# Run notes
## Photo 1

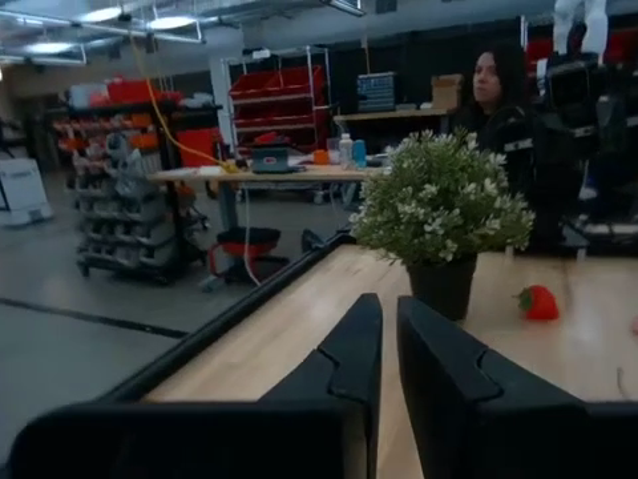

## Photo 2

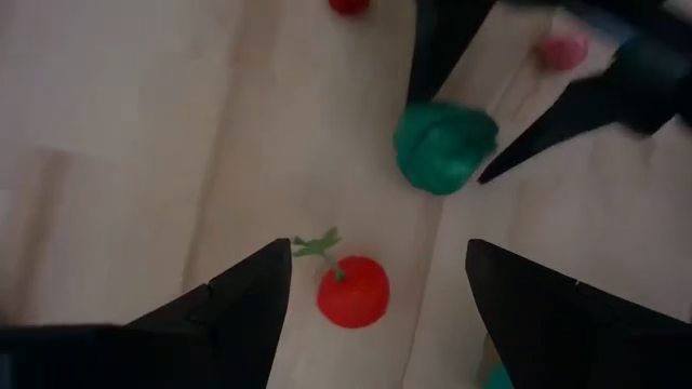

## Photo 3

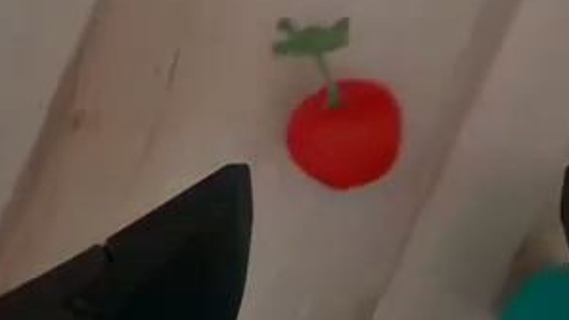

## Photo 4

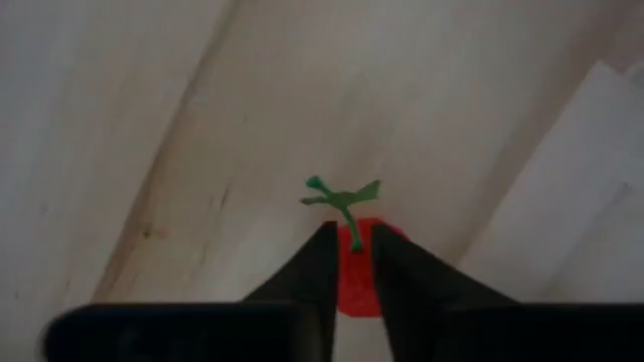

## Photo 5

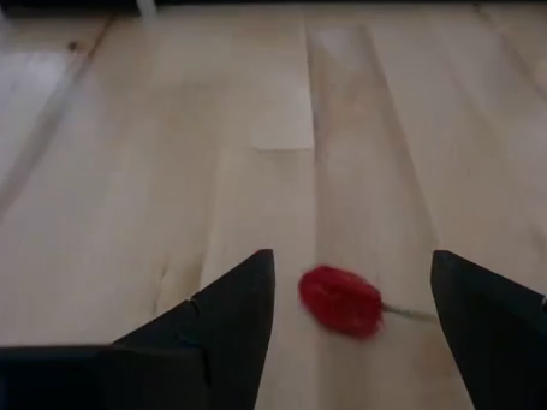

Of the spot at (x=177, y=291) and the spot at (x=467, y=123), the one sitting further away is the spot at (x=467, y=123).
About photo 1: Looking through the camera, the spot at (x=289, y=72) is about eighteen feet away.
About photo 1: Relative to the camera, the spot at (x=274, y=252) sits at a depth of twelve feet.
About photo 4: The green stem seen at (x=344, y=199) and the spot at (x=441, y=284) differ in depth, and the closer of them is the spot at (x=441, y=284).
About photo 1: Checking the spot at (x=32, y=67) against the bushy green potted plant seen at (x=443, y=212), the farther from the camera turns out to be the spot at (x=32, y=67).
